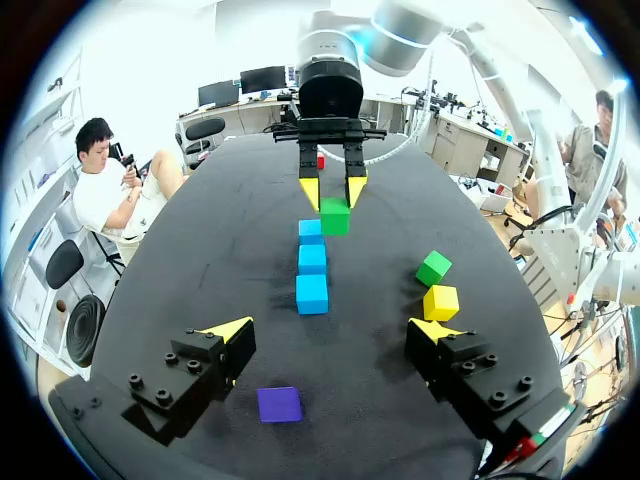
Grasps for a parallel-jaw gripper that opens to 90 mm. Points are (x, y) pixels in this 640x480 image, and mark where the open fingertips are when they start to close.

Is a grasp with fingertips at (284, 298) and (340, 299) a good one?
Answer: Yes

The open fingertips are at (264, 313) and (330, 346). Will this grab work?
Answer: No

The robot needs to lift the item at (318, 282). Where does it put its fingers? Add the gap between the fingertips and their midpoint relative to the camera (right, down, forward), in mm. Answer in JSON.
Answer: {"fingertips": [[288, 299], [336, 298]], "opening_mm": 52, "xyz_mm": [-19, 59, 221]}

